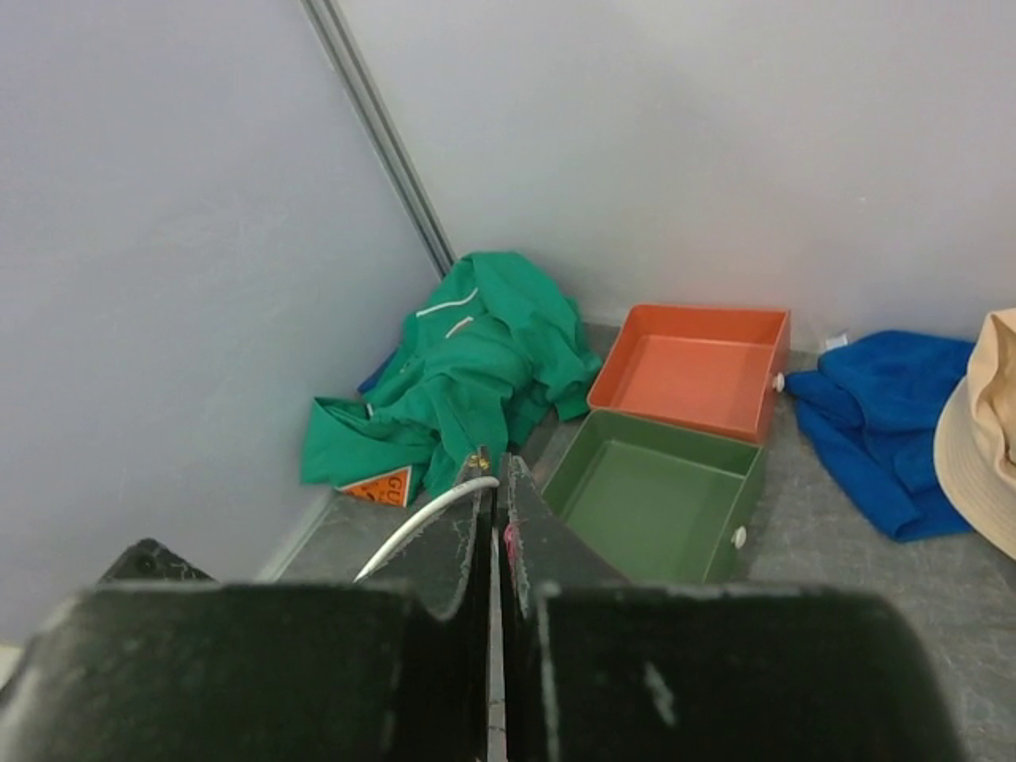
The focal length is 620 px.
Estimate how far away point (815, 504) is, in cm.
62.4
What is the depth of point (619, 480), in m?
0.72
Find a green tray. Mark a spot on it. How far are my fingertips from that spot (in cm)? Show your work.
Where the fingertips would meet: pixel (496, 469), depth ≈ 14.9 cm
Green tray: pixel (658, 496), depth ≈ 68.8 cm
Forward = object depth − fingertip depth = 68.8 − 14.9 = 53.9 cm
Right of the fingertips ≈ 17.2 cm
Down from the fingertips ≈ 10.5 cm
Total distance = √(forward² + right² + down²) = √(53.9² + 17.2² + 10.5²) = 57.5 cm
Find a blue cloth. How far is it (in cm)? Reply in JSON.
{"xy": [869, 405], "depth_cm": 62.9}
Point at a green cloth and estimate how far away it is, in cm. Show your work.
Position in the image: (492, 353)
Opposite edges: (379, 474), (562, 297)
Apparent span = √((562 − 379)² + (474 − 297)²) = 255 px
True span ≈ 32.5 cm
Depth = focal length × true span / apparent span = 620 × 32.5 / 255 = 79.0 cm
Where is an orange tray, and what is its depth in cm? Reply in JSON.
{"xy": [700, 369], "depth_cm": 79.0}
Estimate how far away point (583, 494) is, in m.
0.72
